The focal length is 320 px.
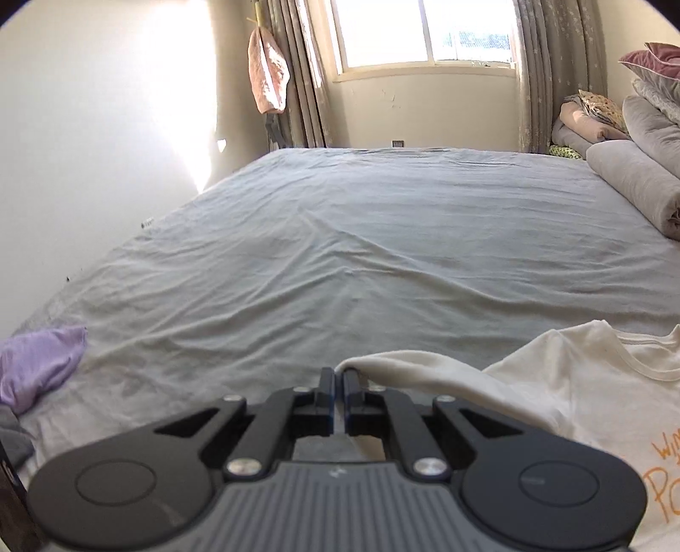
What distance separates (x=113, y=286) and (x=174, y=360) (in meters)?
0.32

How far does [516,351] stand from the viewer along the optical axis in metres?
0.27

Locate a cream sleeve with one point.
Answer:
(407,369)

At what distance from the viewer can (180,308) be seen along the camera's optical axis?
1.365ft

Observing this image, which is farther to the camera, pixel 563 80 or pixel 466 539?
pixel 563 80

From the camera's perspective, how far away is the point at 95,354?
356 millimetres

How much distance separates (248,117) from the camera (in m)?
2.00

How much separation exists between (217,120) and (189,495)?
7.420 feet

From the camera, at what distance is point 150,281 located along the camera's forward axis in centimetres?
50.6

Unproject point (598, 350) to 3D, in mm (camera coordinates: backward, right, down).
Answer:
(-240, 265, 51)

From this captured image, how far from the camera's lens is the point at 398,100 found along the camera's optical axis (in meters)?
1.95

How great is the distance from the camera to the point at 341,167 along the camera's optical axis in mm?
1020

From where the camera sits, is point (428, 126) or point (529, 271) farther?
point (428, 126)

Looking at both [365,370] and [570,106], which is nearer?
[365,370]

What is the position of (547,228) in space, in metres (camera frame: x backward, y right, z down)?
(-0.479, 0.384, -0.132)

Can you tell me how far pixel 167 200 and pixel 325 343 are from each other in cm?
162.8

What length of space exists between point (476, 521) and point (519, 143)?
95.57 inches

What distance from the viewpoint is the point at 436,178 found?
792 mm
